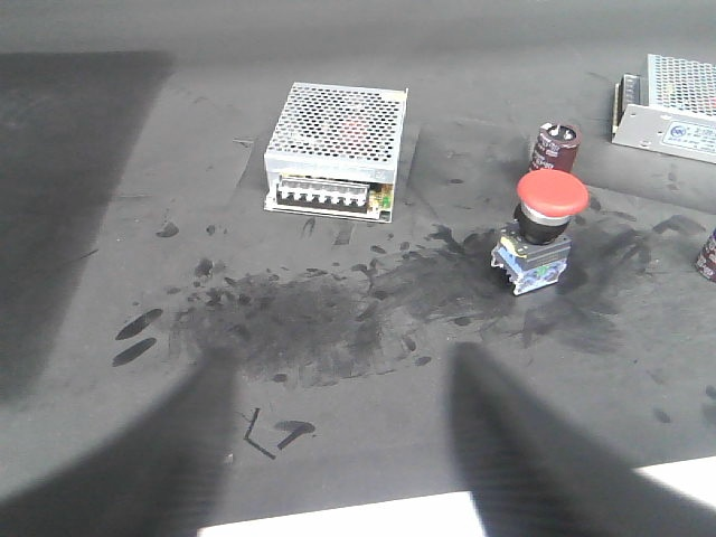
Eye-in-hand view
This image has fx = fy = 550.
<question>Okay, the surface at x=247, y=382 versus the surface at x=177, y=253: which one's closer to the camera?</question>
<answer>the surface at x=247, y=382</answer>
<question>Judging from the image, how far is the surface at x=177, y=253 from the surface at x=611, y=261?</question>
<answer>11.8 inches</answer>
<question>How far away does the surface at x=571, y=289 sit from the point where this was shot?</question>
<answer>14.4 inches</answer>
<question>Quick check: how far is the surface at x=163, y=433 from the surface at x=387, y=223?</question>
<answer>13.2 inches</answer>
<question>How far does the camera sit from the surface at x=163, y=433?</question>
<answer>3.2 inches</answer>
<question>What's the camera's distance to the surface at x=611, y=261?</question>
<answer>15.1 inches</answer>
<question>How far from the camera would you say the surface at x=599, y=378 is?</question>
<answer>12.5 inches</answer>
